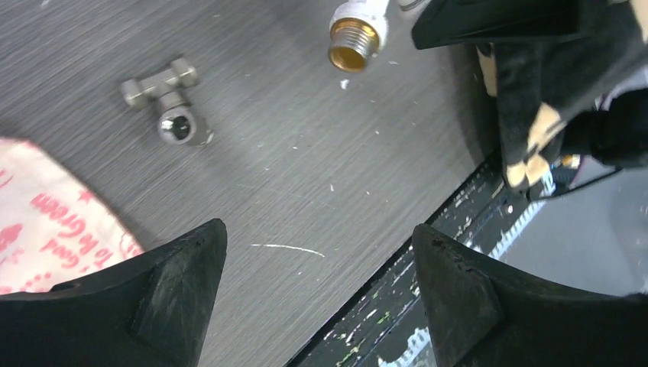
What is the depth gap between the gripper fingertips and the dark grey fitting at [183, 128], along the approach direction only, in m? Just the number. 0.10
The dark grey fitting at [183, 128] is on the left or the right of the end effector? left
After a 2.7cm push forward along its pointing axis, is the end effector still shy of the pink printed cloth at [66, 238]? yes
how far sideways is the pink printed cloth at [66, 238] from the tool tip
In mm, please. left: 191
